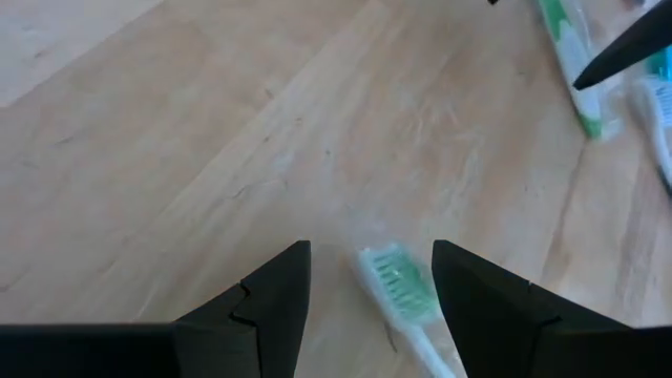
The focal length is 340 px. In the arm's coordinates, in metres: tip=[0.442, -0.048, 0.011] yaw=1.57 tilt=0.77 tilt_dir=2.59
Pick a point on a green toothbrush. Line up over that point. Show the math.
Green toothbrush: at (402, 294)
Spot straight below the gripper: (361, 253)
Error right in the image ~ 0.013 m
Error up in the image ~ -0.014 m
Image right, in the arm's axes = (cos(yaw), sin(yaw)) = (cos(1.57), sin(1.57)) = (0.001, 1.000)
Image up, in the arm's axes = (-sin(yaw), cos(yaw)) = (-1.000, 0.001)
Move = error right * image right + error up * image up = 0.013 * (0.001, 1.000) + (-0.014) * (-1.000, 0.001) = (0.014, 0.013) m
Goal = tip + move = (0.442, -0.048) + (0.014, 0.013) = (0.456, -0.035) m
Distance to move = sqrt(0.014**2 + 0.013**2) = 0.019 m
Lined up before the move (within 0.02 m)? 0.019 < 0.02, so yes
